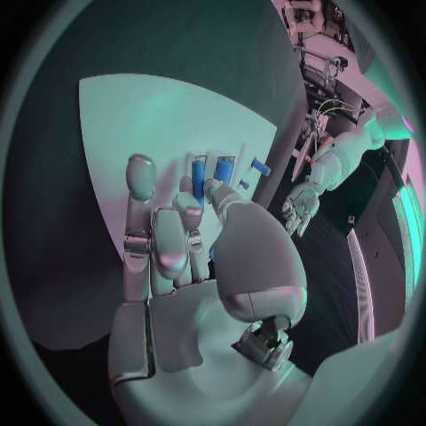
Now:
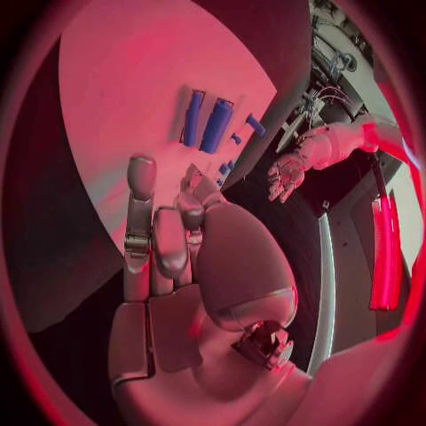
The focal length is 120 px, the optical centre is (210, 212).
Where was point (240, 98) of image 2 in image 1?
[242, 148]
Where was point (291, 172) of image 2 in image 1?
[305, 202]
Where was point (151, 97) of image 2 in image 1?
[161, 170]
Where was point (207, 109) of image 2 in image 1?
[210, 170]
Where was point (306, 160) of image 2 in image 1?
[317, 185]
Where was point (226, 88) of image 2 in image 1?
[226, 144]
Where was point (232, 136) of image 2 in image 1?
[241, 182]
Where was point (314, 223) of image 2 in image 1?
[342, 243]
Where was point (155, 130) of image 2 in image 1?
[168, 195]
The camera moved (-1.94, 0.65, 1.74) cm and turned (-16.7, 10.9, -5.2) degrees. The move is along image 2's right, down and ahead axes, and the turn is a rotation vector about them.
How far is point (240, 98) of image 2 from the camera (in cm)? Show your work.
In image 1: (242, 148)
Lens distortion: too large to triangulate
Estimated depth ≈ 17.2 cm
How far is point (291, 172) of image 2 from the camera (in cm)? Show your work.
In image 1: (305, 202)
Lens distortion: too large to triangulate
Estimated depth ≈ 34.4 cm
